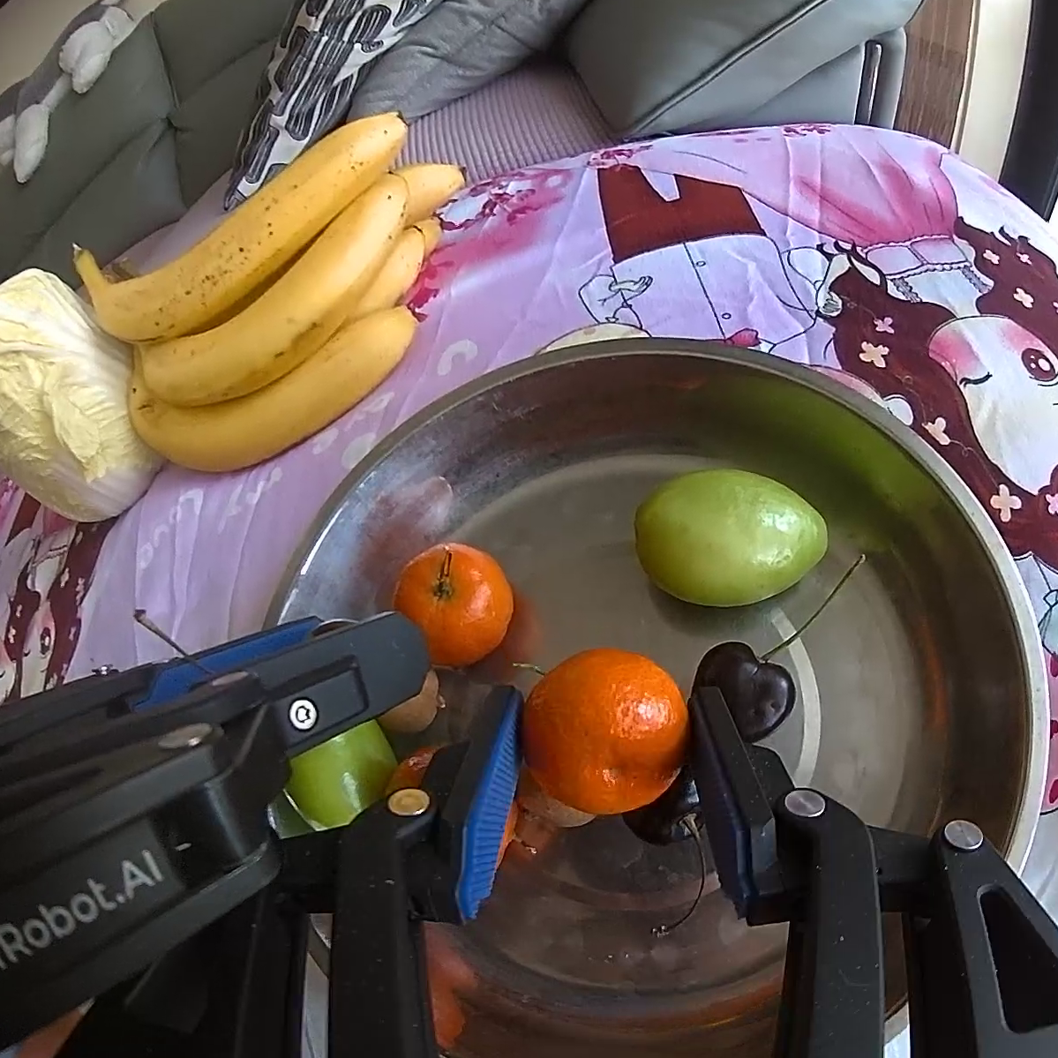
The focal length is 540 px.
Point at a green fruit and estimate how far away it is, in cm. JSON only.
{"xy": [719, 538], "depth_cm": 13.8}
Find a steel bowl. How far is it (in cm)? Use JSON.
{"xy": [920, 722], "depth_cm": 13.6}
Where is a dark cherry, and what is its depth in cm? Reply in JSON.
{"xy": [758, 690], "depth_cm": 13.3}
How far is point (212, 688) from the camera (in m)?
0.063
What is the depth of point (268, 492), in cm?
22.2
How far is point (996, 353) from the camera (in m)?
0.175
